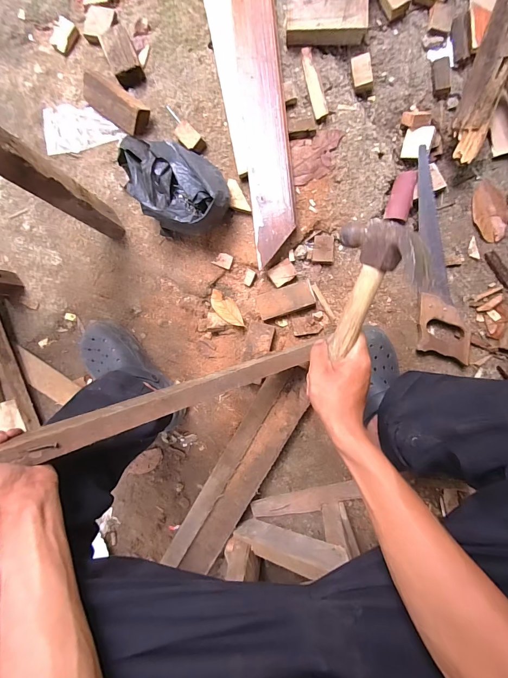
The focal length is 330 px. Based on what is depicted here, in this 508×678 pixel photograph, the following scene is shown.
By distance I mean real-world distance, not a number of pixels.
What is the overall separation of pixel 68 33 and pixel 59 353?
69.1cm

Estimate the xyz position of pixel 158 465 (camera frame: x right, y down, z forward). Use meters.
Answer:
(-0.224, 0.298, 0.773)

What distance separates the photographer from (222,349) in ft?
2.420

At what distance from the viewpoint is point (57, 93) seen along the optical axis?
72.6cm

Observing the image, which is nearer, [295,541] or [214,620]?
[214,620]

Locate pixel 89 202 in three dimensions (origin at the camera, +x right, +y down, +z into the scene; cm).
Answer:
(-30.0, -24.7, 59.9)

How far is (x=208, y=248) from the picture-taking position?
2.332ft

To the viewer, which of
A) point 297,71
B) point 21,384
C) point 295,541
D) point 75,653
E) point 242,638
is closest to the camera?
point 75,653

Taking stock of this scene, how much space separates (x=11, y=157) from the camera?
1.392ft

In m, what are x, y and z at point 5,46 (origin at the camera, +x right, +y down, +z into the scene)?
(-0.560, -0.659, 0.742)

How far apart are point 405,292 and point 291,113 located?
0.437 metres

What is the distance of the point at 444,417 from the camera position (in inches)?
18.80

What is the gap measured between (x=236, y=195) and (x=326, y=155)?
20.1 centimetres

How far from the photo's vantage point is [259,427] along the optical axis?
67.3 centimetres

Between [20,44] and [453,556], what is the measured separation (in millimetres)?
1194

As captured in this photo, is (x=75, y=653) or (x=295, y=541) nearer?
(x=75, y=653)

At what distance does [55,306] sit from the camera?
0.751 metres

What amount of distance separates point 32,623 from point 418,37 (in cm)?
105.0

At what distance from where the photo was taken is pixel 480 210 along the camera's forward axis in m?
0.652

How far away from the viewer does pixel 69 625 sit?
0.939 ft

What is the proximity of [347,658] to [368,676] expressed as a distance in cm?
2.0

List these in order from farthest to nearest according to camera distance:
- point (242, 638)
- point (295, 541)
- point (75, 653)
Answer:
point (295, 541), point (242, 638), point (75, 653)
